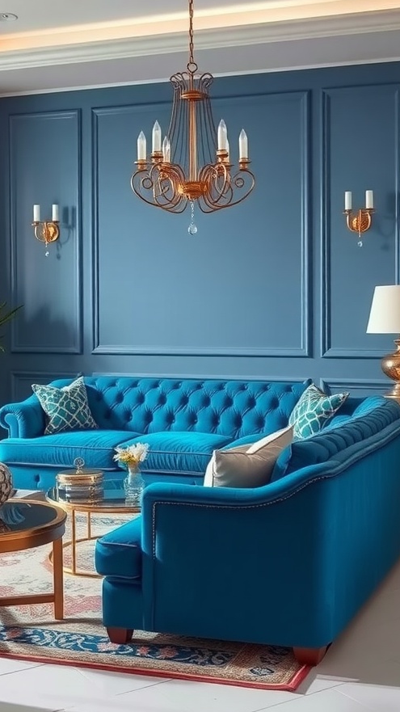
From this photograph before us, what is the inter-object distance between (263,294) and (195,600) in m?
3.35

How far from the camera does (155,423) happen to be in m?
5.95

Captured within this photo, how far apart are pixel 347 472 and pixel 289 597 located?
1.61ft

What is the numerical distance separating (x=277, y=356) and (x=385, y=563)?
7.79 feet

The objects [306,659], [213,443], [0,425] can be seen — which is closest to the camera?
[306,659]

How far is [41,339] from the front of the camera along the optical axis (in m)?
6.85

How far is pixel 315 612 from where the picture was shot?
306 centimetres

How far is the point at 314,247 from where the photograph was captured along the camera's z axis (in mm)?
6124

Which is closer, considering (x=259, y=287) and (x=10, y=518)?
(x=10, y=518)

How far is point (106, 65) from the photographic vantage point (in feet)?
19.7

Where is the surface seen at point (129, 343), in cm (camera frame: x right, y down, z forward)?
(-51, -9, 660)

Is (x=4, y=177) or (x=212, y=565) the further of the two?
(x=4, y=177)

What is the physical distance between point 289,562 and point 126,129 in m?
4.27

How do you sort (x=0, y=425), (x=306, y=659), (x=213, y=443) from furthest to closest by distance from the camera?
(x=0, y=425) → (x=213, y=443) → (x=306, y=659)

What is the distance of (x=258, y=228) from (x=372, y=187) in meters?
0.80

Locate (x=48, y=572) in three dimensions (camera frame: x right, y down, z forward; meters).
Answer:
(-0.69, 0.99, 4.19)

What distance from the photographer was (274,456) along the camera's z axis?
3315 mm

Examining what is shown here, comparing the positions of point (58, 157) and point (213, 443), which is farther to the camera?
point (58, 157)

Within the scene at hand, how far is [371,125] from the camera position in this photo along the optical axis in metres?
5.96

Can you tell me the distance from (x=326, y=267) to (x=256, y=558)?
3.30 m

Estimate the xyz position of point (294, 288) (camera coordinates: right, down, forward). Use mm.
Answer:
(635, -450, 6172)

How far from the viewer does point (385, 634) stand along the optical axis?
135 inches

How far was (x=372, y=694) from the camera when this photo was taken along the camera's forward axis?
289cm
